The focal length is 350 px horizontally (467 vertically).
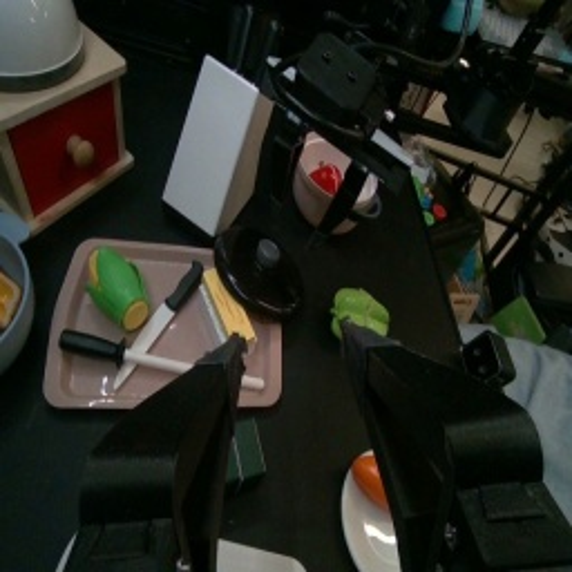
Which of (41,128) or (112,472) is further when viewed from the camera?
(41,128)

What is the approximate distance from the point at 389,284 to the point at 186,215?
10.31 inches

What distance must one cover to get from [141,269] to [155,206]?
0.072 meters

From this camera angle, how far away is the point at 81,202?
389mm

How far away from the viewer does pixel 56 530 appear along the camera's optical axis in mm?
252

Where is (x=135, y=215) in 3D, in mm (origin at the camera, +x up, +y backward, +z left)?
(63, -400, 174)

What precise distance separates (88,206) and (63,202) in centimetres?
2.5

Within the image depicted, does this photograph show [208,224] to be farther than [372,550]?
Yes

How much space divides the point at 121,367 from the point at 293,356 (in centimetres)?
16.5

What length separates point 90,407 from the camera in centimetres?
28.7

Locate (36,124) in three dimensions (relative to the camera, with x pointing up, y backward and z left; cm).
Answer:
(11.1, -31.0, 22.4)

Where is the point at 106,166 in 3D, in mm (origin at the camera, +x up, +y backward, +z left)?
(107, -407, 212)

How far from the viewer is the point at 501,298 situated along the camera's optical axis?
1.108 meters

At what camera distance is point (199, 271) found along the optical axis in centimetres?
36.6

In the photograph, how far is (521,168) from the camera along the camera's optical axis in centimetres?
136.8

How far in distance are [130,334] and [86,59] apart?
0.209m

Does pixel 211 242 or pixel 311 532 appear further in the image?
pixel 211 242

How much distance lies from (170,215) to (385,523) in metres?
0.329

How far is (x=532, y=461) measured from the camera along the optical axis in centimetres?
7.2

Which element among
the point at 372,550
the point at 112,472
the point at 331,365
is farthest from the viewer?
the point at 331,365

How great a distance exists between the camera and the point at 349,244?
0.473 m

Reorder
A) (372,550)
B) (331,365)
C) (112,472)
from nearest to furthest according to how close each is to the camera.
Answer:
(112,472), (372,550), (331,365)

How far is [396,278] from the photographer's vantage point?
46.6 cm
